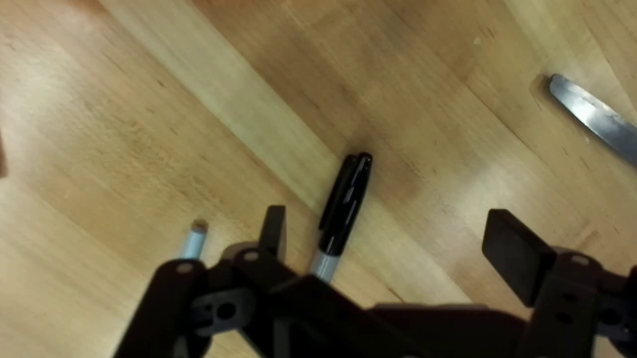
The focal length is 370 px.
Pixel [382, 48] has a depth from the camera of 6.5in.
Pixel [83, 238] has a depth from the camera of 6.5in.
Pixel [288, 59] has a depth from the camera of 6.3in.
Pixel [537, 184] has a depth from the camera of 7.7in.
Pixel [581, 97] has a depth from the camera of 7.1in.
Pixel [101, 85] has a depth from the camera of 6.0in.
